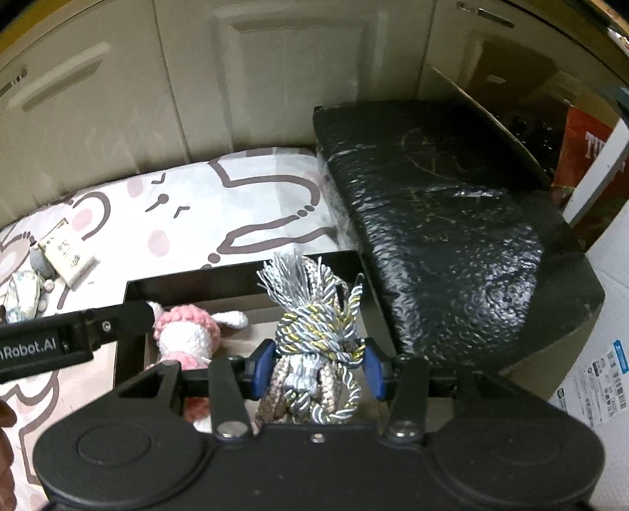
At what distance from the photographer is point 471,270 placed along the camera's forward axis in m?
0.209

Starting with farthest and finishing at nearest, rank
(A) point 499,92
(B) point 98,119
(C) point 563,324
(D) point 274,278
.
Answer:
(A) point 499,92, (B) point 98,119, (C) point 563,324, (D) point 274,278

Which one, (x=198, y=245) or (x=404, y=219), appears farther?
(x=198, y=245)

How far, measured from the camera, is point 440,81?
343mm

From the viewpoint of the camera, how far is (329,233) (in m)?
0.325

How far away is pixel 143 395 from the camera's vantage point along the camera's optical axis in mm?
69

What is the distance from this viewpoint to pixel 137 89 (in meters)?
0.273

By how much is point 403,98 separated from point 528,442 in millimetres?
445

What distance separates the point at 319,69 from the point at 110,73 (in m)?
0.282

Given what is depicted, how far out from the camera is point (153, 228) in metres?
0.324

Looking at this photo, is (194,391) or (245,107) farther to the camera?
(245,107)

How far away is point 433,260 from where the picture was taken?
0.215 metres

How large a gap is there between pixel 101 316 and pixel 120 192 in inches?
13.77

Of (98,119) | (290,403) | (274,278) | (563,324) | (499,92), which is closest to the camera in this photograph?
(290,403)

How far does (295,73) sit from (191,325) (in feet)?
1.068

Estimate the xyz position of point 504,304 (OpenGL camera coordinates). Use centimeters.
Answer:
(14.2, -2.5, -19.4)

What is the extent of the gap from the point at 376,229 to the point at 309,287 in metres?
0.117

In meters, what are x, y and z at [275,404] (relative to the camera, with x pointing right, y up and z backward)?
(-0.019, -0.056, -0.115)

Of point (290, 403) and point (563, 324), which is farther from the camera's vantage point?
point (563, 324)

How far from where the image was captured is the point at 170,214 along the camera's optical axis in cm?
33.7

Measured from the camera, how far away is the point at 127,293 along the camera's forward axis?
7.79 inches

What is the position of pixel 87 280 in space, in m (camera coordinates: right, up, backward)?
(-0.287, -0.009, -0.276)
